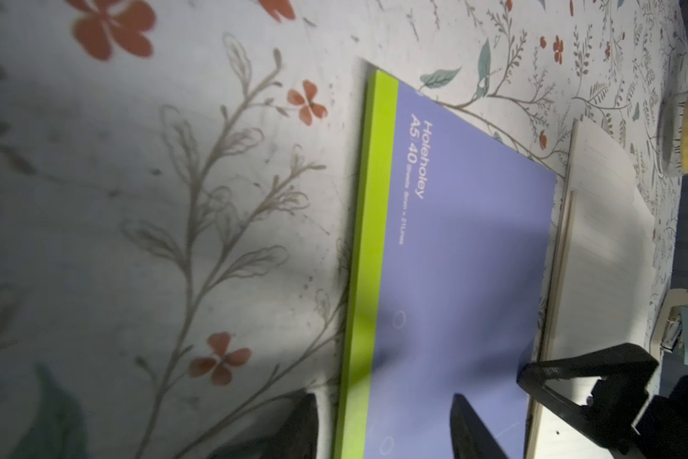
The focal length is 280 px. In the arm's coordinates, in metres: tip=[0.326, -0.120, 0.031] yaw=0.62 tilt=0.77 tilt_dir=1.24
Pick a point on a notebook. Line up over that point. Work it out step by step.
Notebook: at (456, 199)
Spot straight below the gripper: (360, 392)
Gap right in the image ≈ 0.051 m
Gap up in the image ≈ 0.071 m
Image right, in the arm's axes = (cos(yaw), sin(yaw)) = (cos(0.62), sin(0.62)) = (0.814, 0.581)
Image up, in the arm's axes = (-sin(yaw), cos(yaw)) = (-0.581, 0.814)
Move = gap right · image right + gap up · image up = 0.051 · (0.814, 0.581) + 0.071 · (-0.581, 0.814) = (0.000, 0.087) m
New position = tip + move = (0.326, -0.120) + (0.000, 0.087) = (0.326, -0.033) m
Distance to move = √(0.000² + 0.087²) = 0.087 m
Lined up before moving (within 0.02 m)? 0.087 ≥ 0.02, so no
